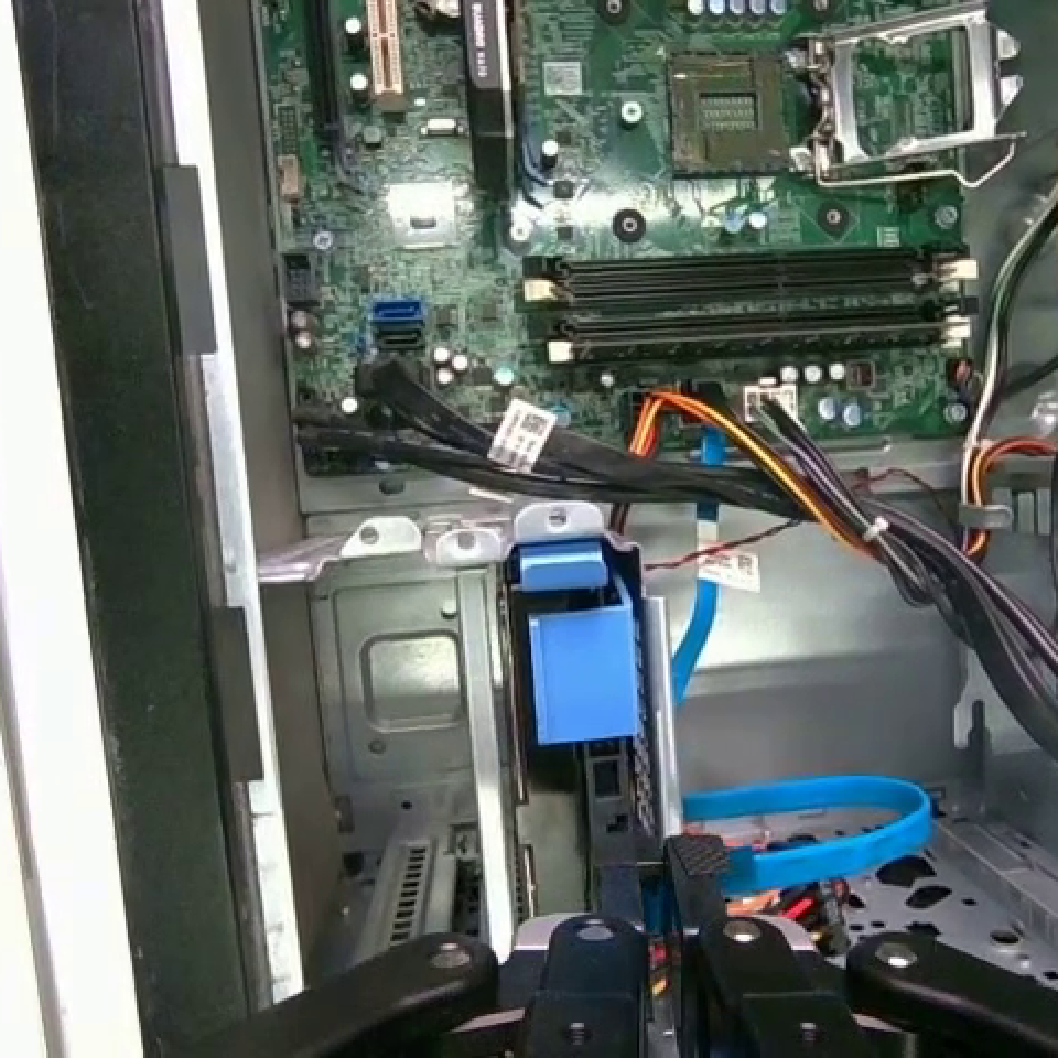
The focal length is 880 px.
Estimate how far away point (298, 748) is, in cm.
27.1
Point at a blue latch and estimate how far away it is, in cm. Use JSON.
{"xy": [585, 660], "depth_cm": 17.3}
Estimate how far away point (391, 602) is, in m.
0.32
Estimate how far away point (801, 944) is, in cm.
11.3
